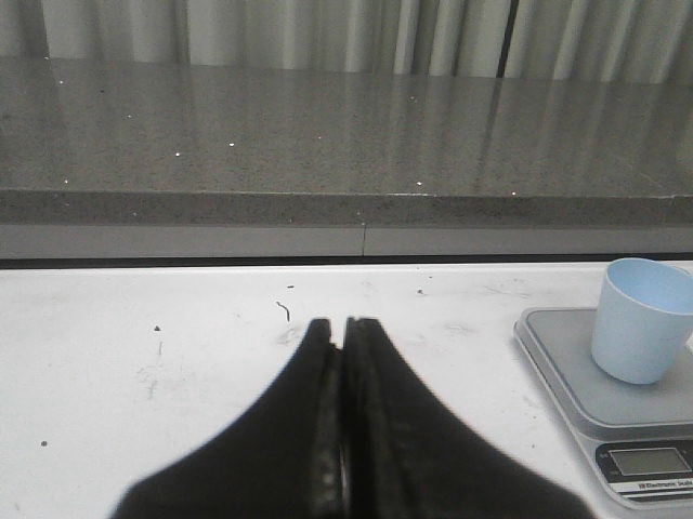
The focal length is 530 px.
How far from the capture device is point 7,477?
0.37 meters

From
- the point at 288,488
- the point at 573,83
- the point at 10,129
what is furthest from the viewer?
the point at 573,83

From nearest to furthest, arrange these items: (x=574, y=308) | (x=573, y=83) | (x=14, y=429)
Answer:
(x=14, y=429) < (x=574, y=308) < (x=573, y=83)

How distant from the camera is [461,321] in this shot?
0.56 meters

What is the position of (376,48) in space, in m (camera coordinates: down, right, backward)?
(-0.362, 0.056, -1.029)

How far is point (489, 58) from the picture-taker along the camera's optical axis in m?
1.05

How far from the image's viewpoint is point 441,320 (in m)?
0.56

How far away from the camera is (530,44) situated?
42.14 inches

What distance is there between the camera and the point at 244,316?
1.780ft

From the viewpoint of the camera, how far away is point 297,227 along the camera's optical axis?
609 millimetres

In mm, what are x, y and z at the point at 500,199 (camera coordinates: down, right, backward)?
(-42, 178, -617)

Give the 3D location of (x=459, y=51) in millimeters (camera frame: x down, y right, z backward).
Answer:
(-365, 222, -1056)

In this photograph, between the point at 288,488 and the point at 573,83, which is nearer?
the point at 288,488

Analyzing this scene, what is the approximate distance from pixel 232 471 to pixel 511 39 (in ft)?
3.68

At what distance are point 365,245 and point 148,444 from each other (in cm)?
32.2

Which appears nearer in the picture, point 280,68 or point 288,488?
point 288,488

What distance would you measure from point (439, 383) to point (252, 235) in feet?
0.88

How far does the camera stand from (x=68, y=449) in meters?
0.39

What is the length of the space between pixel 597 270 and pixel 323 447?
0.67 metres

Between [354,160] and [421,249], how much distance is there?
0.475 ft

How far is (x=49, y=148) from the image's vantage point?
0.65 m

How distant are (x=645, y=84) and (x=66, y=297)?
120.0cm

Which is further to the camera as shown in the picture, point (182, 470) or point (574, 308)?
point (574, 308)
